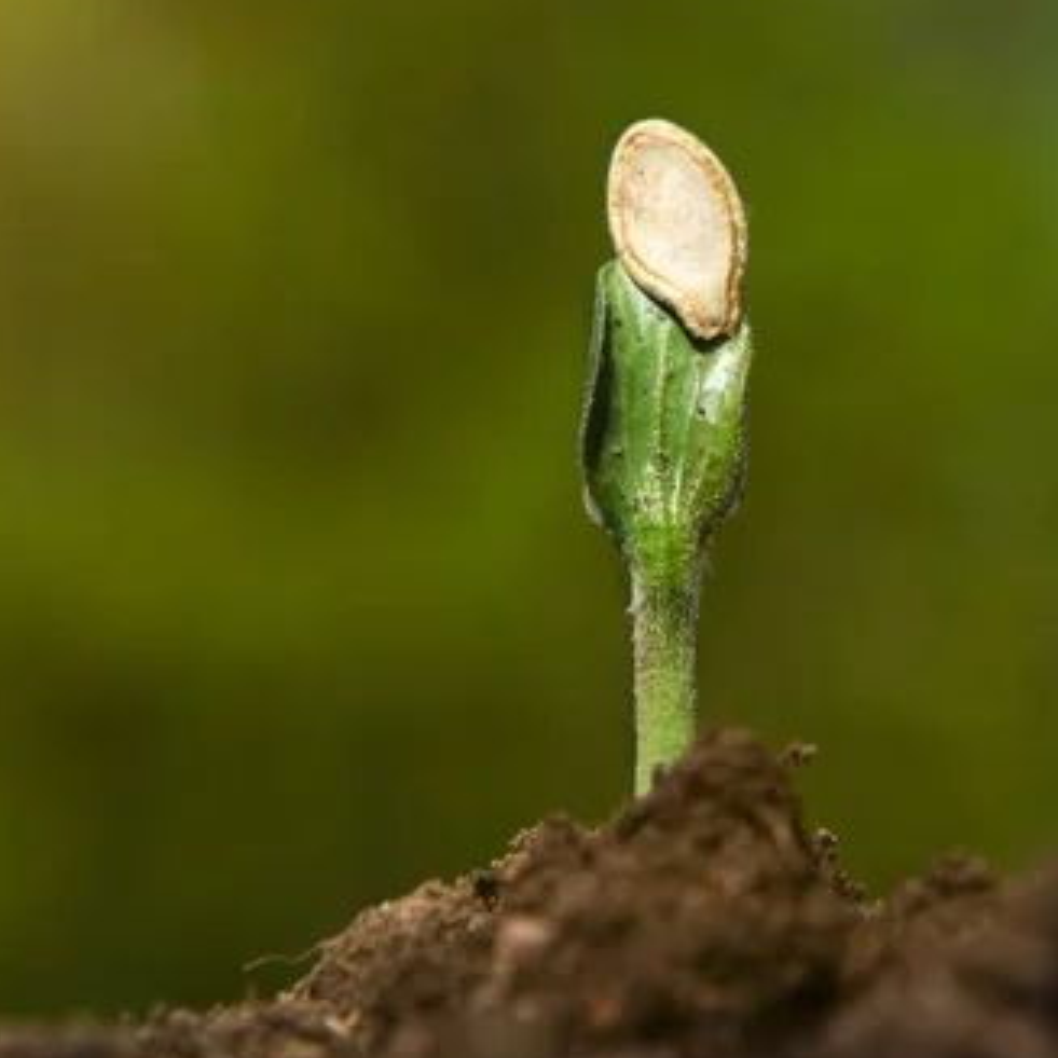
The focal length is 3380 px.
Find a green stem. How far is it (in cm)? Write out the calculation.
Location: (664, 655)
Edge pixels: (648, 791), (671, 545)
Size in the image = sqrt((671 - 648)**2 + (791 - 545)**2) = 247 px
Real size ~ 1.9 cm
Depth = focal length * real size / size in the image = 3380 * 1.9 / 247 = 26.0 cm
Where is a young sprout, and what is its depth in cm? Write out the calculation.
Location: (668, 406)
Edge pixels: (648, 787), (668, 127)
Size in the image = sqrt((668 - 648)**2 + (787 - 127)**2) = 660 px
Real size ~ 5.1 cm
Depth = focal length * real size / size in the image = 3380 * 5.1 / 660 = 26.1 cm
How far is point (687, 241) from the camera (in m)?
0.261
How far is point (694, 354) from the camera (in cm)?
26.0
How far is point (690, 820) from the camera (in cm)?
22.3
